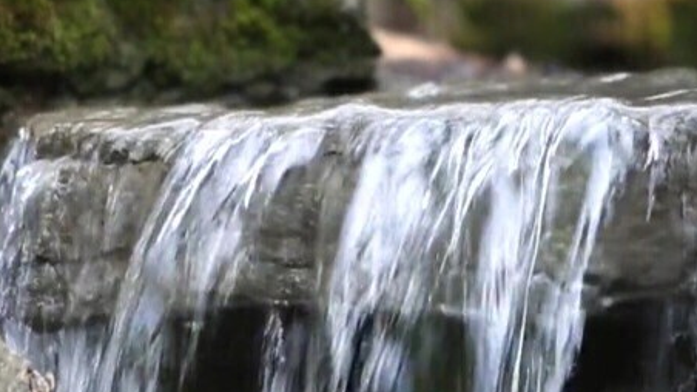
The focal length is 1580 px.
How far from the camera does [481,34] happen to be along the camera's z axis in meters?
9.50

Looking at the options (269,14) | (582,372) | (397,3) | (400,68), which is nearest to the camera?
(582,372)

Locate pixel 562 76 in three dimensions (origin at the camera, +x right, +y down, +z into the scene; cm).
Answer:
(84, -47, 622)

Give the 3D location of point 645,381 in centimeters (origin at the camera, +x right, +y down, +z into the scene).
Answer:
(65, 41, 348)

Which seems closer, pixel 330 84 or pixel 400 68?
pixel 330 84

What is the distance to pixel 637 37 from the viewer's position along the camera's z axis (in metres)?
8.53

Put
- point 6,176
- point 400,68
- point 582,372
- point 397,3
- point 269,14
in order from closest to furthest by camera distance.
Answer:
point 582,372, point 6,176, point 269,14, point 400,68, point 397,3

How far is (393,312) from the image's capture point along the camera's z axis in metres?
3.48

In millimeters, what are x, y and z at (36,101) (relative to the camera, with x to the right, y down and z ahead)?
(-966, -293, 4868)

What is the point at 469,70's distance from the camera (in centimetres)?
704

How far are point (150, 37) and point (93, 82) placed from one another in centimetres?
26

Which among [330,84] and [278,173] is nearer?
[278,173]

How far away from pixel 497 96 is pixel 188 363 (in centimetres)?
138

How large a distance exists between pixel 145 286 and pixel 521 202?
0.94 metres

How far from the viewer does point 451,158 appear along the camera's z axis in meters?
3.58

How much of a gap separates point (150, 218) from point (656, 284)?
4.00ft

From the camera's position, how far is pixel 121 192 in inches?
153

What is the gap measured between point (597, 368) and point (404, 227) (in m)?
0.52

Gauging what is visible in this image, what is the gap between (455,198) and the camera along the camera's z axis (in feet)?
11.6

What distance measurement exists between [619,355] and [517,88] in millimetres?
1700

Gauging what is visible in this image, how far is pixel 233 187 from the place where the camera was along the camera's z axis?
371 centimetres

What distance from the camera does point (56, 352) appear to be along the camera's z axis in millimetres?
3884

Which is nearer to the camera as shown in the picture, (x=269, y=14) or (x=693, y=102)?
(x=693, y=102)
